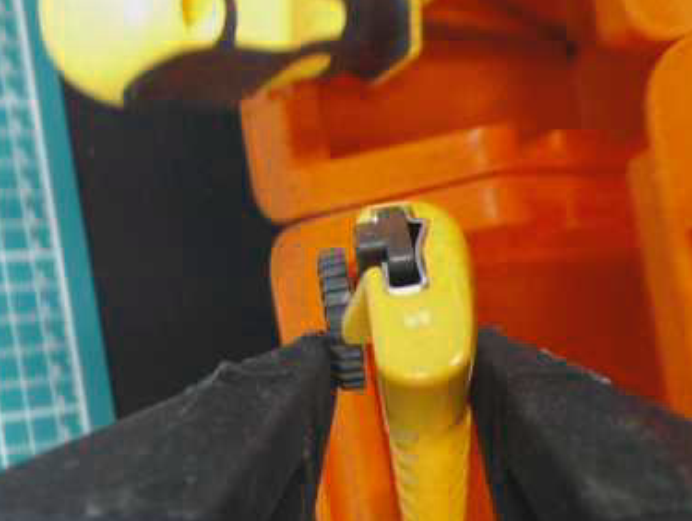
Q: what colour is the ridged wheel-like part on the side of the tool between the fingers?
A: dark grey or black
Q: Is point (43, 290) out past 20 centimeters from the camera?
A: Yes.
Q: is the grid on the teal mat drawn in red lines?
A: no, the lines are white
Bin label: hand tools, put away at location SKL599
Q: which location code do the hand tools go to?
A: SKL599
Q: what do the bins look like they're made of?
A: plastic, by the look of it
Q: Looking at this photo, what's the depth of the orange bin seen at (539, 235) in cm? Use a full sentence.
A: Along the camera's viewing axis, the orange bin seen at (539, 235) is 27.5 centimeters out.
